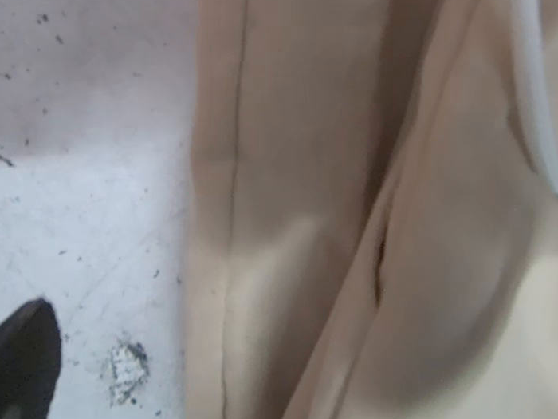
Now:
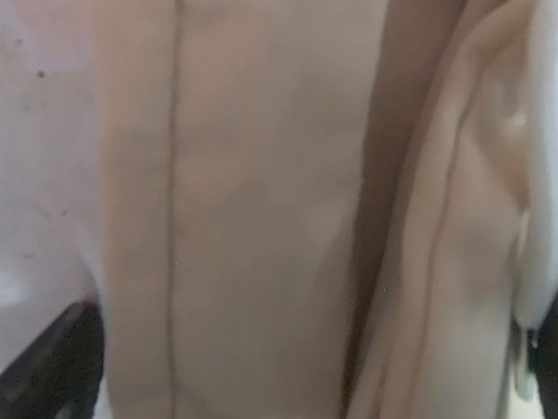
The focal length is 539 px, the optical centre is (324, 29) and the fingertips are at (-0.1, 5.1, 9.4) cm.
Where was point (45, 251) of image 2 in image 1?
[148, 73]
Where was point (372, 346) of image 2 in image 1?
[393, 166]
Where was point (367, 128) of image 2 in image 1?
out of view
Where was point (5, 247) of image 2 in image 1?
[121, 65]
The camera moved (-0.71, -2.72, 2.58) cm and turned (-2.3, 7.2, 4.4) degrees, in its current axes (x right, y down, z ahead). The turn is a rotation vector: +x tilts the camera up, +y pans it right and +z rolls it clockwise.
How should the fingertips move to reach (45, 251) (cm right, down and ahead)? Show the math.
Same point in image 1: (148, 73)
Lens distortion: small
With the camera's turn undone = (148, 73) rotated by (2.3, -7.2, -4.4) degrees = (73, 70)
Parallax in y = 70 − 251 = -181 px
Pixels from centre = 70 − 29 = 41 px
Depth = (focal length × move down − pixels from centre × move ahead) / parallax = (539 × (-2.72) − 41 × 2.58) / (-181) = (-1466.08 − 105.78) / (-181) = -1571.86 / (-181) = 8.7 cm
Right of the camera ≈ -4.5 cm
Down from the camera ≈ 3.4 cm
From the fingertips = (right, down, depth) − fingertips = (-4.5, 3.4, 8.7) − (-0.1, 5.1, 9.4) = (-4.4, -1.7, -0.7) cm
If I closed now, would that point be between the fingertips? no
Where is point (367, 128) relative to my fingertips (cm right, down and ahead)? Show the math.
Same point in image 1: out of view, so can't triangulate
Depth ≈ 9.1 cm
Right of the camera = (x − centre x) × depth / focal length = (367 − 324) × 9.1 / 539 = 0.7 cm
Down from the camera = (y − centre y) × depth / focal length = (128 − 29) × 9.1 / 539 = 1.7 cm
From the fingertips = (right, down, depth) − fingertips = (0.7, 1.7, 9.1) − (-0.1, 5.1, 9.4) = (0.8, -3.4, -0.3) cm
If I closed now, would that point be between the fingertips? no
